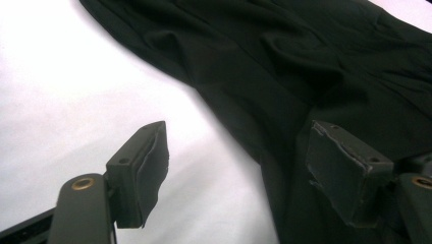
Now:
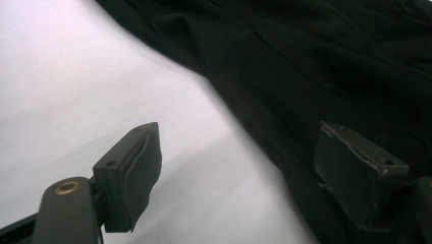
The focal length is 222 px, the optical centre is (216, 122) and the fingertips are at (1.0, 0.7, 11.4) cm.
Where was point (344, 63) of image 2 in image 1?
[319, 76]
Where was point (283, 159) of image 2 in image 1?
[263, 160]
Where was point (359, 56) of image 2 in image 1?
[332, 70]
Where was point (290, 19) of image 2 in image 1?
[272, 36]
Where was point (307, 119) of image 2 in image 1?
[285, 126]
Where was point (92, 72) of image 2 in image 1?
[89, 82]
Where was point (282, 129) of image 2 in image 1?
[262, 134]
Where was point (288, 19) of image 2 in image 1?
[270, 36]
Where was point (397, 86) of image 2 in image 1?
[366, 98]
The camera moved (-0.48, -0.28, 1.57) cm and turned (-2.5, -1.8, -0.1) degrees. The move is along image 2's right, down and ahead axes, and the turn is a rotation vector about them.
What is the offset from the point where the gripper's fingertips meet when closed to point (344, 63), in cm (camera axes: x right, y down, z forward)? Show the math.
Same point in image 1: (319, 76)
Lens distortion: small
Corrected for the turn = (319, 76) rotated by (2.5, 1.8, 0.1) degrees = (329, 65)
Parallax in x = 329 - 344 = -15 px
Pixels from centre = 329 - 216 = 113 px
Depth = (focal length * move right - pixels from centre * move ahead) / parallax = (222 * (-0.48) - 113 * 1.57) / (-15) = (-106.56 - 177.41) / (-15) = -283.97 / (-15) = 18.9 cm
Right of the camera: about 11.1 cm
Down from the camera: about -5.1 cm
From the fingertips = (right, down, depth) - fingertips = (11.1, -5.1, 18.9) - (1.0, 0.7, 11.4) = (10.1, -5.8, 7.5) cm
Is that point where the fingertips would close? no
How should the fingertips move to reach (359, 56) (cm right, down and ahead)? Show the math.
Same point in image 1: (332, 70)
Lens distortion: small
Corrected for the turn = (332, 70) rotated by (2.5, 1.8, 0.1) degrees = (343, 59)
Parallax in x = 343 - 359 = -16 px
Pixels from centre = 343 - 216 = 127 px
Depth = (focal length * move right - pixels from centre * move ahead) / parallax = (222 * (-0.48) - 127 * 1.57) / (-16) = (-106.56 - 199.39) / (-16) = -305.95 / (-16) = 19.1 cm
Right of the camera = (x - centre x) * depth / focal length = (359 - 216) * 19.1 / 222 = 12.3 cm
Down from the camera = (y - centre y) * depth / focal length = (56 - 122) * 19.1 / 222 = -5.7 cm
From the fingertips = (right, down, depth) - fingertips = (12.3, -5.7, 19.1) - (1.0, 0.7, 11.4) = (11.3, -6.4, 7.7) cm
Is that point where the fingertips would close? no
